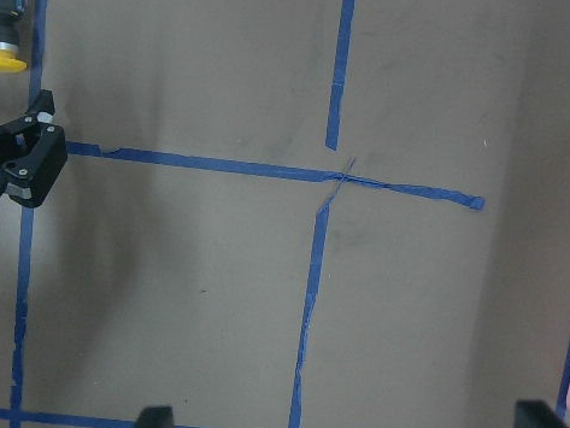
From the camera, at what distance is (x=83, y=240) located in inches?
18.53

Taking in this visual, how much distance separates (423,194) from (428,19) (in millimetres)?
141

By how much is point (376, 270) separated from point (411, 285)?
0.033 meters

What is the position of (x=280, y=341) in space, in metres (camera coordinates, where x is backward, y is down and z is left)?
(-0.484, 0.111, 0.004)

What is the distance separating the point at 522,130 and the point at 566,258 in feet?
0.387

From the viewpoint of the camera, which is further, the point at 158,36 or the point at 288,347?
the point at 288,347

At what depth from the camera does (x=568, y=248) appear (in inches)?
18.71

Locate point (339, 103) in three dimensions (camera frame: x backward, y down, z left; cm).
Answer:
(-45.6, -9.0, -4.4)

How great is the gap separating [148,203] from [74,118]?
0.090 metres

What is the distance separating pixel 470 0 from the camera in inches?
17.54

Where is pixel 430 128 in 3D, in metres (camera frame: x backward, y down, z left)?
(-0.460, -0.071, -0.120)

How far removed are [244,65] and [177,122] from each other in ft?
0.232

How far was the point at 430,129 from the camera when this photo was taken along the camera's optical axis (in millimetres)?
460

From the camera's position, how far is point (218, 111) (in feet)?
1.498

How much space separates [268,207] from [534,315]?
0.250 metres

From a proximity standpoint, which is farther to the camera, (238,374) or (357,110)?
(238,374)

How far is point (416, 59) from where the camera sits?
1.482ft

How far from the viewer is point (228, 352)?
0.485 meters

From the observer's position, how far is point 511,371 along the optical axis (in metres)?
0.490

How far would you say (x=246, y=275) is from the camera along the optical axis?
0.476 meters
